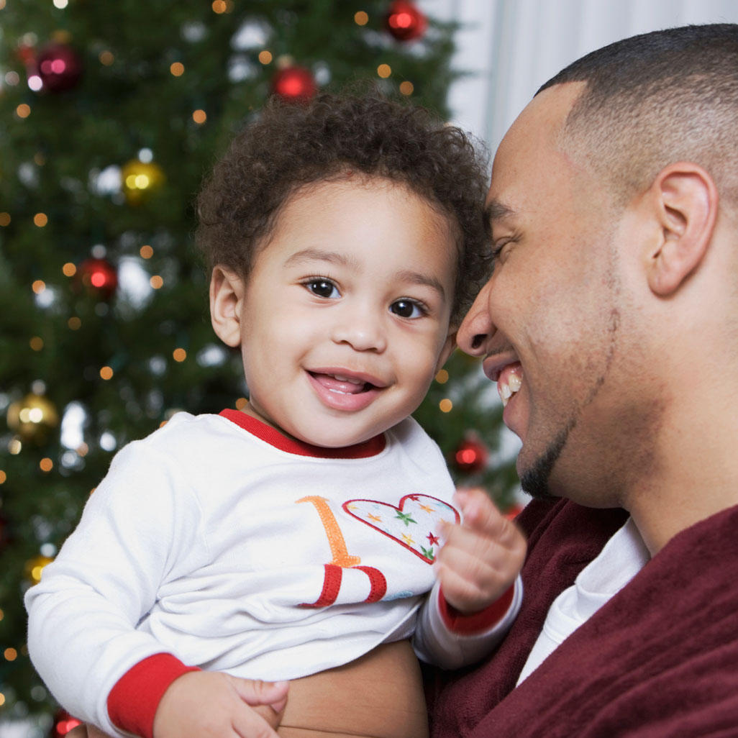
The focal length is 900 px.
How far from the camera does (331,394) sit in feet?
4.12

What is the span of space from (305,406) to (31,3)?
2251 mm

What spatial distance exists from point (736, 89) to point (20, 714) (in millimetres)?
2754

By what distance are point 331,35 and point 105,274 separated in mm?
1111

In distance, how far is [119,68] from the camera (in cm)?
295

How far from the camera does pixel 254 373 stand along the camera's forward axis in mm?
1291

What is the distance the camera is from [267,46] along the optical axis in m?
3.01

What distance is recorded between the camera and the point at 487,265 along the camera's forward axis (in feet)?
4.91

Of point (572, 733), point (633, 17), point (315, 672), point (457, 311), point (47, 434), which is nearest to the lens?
point (572, 733)

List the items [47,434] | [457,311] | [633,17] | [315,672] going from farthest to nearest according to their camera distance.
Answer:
[633,17] → [47,434] → [457,311] → [315,672]

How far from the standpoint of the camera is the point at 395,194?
1.30m

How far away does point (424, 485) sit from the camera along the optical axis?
1.38m

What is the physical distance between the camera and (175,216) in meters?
2.78

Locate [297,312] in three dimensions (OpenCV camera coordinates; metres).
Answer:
(-0.10, -0.08, 1.24)

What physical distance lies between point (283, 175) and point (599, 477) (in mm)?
662

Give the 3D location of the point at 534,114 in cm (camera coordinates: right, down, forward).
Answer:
(22, -35, 122)

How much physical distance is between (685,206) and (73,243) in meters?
2.40

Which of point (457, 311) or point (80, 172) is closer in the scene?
point (457, 311)

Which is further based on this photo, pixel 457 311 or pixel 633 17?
pixel 633 17

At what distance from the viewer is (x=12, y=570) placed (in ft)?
8.81

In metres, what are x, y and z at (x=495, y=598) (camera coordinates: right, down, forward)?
(0.17, 0.31, 1.20)

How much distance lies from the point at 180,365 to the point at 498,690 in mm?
1875
